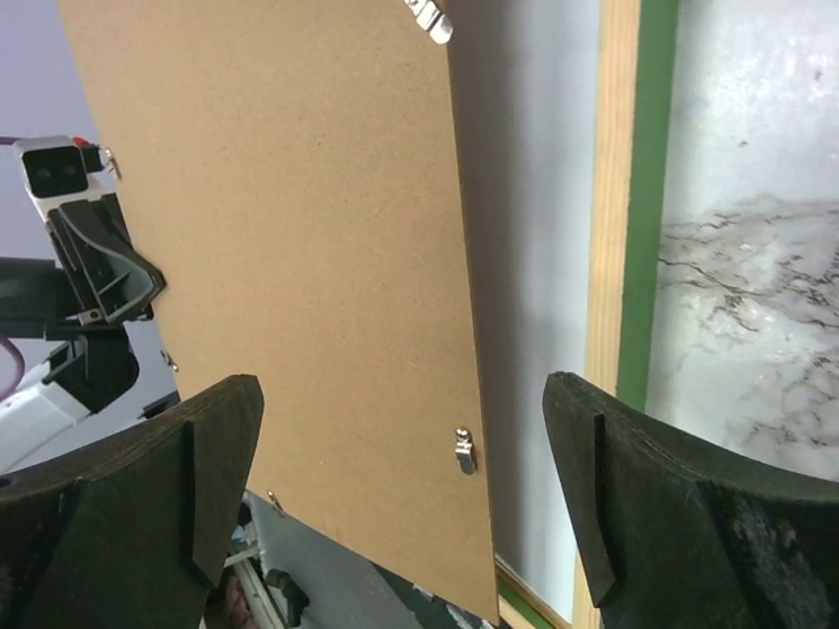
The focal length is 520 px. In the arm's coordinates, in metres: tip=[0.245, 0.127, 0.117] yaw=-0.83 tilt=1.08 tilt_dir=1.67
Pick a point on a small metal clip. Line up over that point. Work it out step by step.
Small metal clip: pixel (464, 448)
Where the gripper would land: (597, 328)
Offset right in the image ~ -0.036 m
Offset up in the image ~ -0.058 m
Image right, in the arm's axes = (cos(yaw), sin(yaw)) = (cos(-0.83), sin(-0.83)) = (0.675, -0.738)
Image up, in the arm's axes = (-sin(yaw), cos(yaw)) = (0.738, 0.675)
Move = offset right * image right + offset up * image up = -0.036 * (0.675, -0.738) + (-0.058) * (0.738, 0.675) = (-0.067, -0.013) m
New position = tip + move = (0.245, 0.127) + (-0.067, -0.013) = (0.178, 0.114) m
Length of the move = sqrt((-0.067)**2 + (-0.013)**2) = 0.068 m
Already lined up (within 0.02 m)? 0.068 >= 0.02, so no
